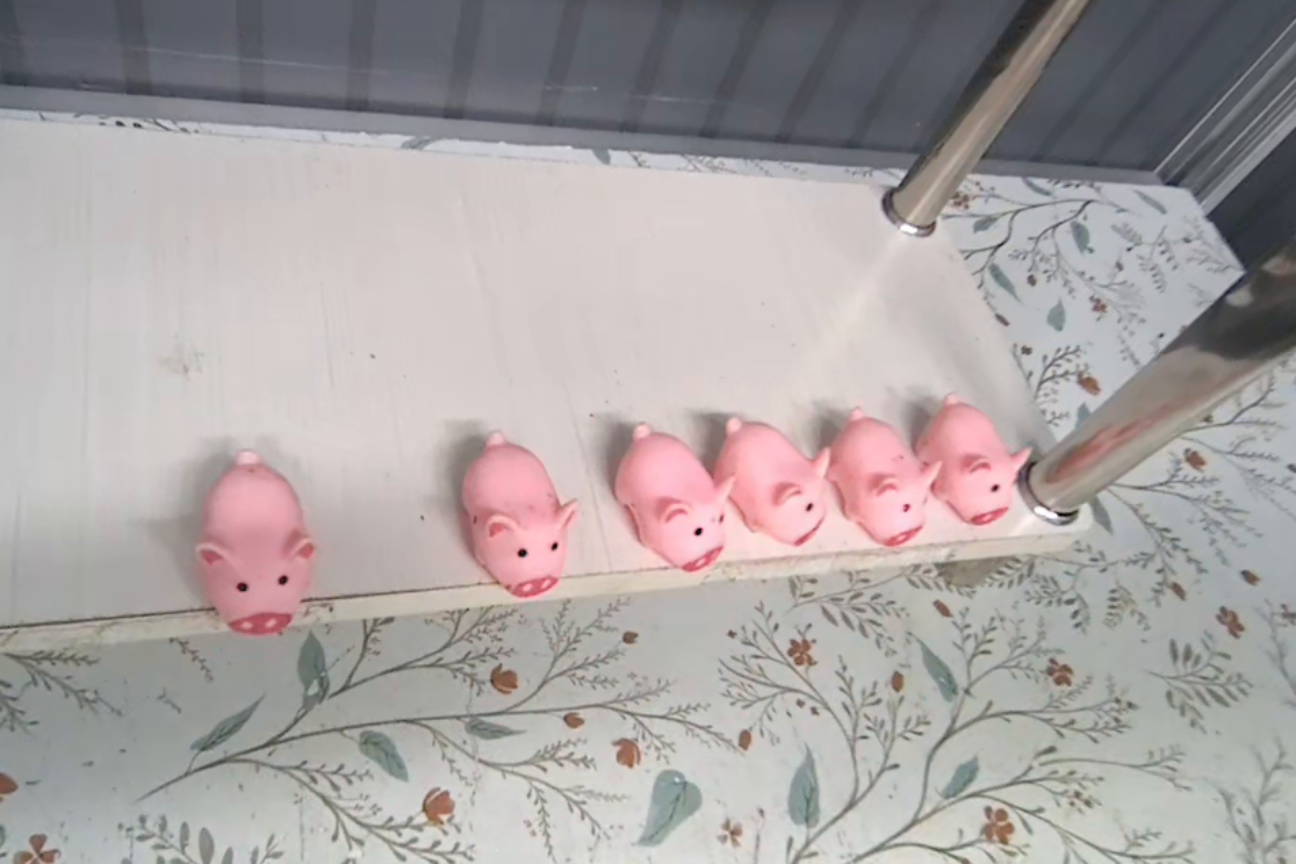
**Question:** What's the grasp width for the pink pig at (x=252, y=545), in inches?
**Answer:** 1.3 inches

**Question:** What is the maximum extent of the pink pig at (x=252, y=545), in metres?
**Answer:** 0.046 metres

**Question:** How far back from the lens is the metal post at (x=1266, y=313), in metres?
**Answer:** 0.313 metres

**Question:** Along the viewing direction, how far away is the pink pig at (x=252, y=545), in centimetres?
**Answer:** 26.4 centimetres

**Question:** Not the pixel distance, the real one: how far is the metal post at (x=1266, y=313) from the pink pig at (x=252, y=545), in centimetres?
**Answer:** 34.1 centimetres

